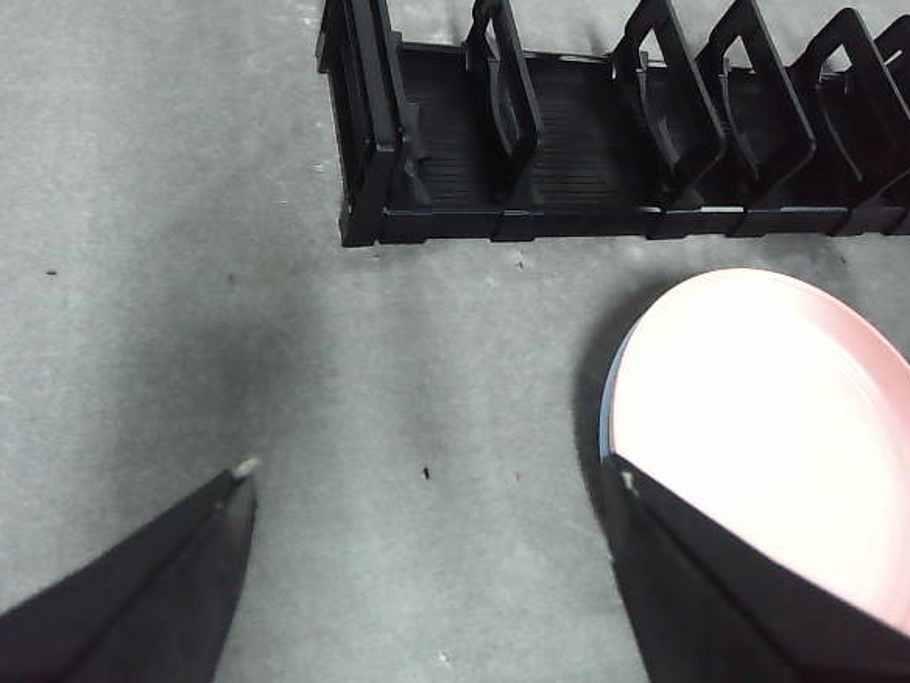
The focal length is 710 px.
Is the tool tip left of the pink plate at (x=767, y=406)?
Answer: yes
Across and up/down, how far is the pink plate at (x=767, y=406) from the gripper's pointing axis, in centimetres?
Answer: right: 17.5 cm, then down: 10.7 cm
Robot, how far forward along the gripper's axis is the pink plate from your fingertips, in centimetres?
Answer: around 22.7 cm
